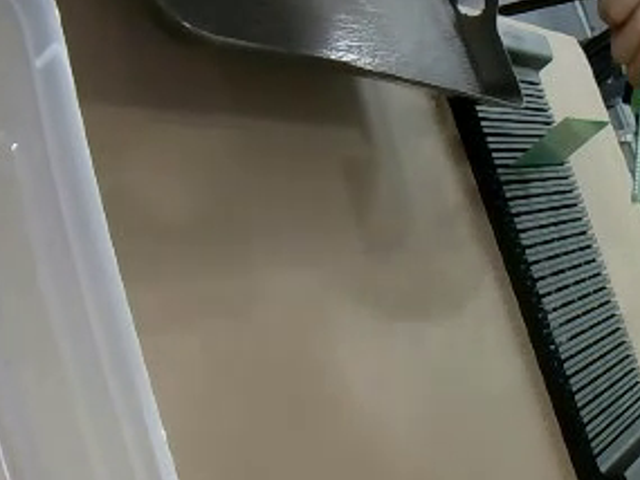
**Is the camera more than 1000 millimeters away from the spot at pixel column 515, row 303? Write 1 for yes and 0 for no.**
0

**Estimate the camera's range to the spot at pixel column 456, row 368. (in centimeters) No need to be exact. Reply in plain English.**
In camera coordinates, the spot at pixel column 456, row 368 has a depth of 62 centimeters.

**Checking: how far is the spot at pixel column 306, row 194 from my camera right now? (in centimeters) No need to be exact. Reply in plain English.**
The spot at pixel column 306, row 194 has a depth from the camera of 55 centimeters.

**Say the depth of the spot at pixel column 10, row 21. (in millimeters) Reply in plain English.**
Looking through the camera, the spot at pixel column 10, row 21 is about 315 millimeters away.

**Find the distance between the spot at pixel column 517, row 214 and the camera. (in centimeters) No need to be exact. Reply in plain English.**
Along the camera's viewing axis, the spot at pixel column 517, row 214 is 73 centimeters out.

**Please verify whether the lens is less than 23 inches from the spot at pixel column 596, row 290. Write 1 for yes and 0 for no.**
0

